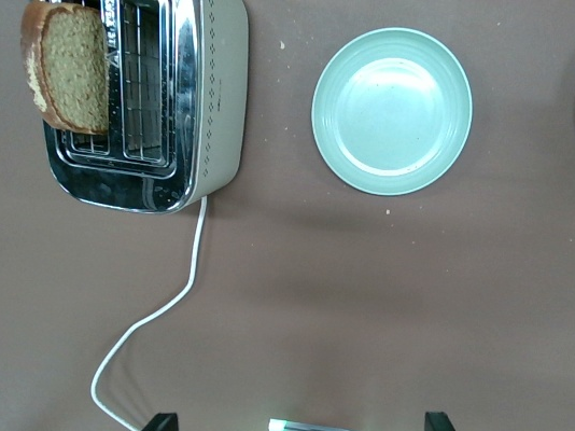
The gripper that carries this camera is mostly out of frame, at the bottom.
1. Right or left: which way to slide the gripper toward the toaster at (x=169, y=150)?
Left.
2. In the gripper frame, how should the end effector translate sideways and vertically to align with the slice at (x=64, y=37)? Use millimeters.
212 millimeters left, then 234 millimeters up.
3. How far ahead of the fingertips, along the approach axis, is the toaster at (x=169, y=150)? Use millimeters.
Approximately 246 millimeters.
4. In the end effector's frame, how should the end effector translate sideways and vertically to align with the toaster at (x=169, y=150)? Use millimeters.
143 millimeters left, then 149 millimeters up.
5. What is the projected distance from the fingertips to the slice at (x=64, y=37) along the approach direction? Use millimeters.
Approximately 203 millimeters.
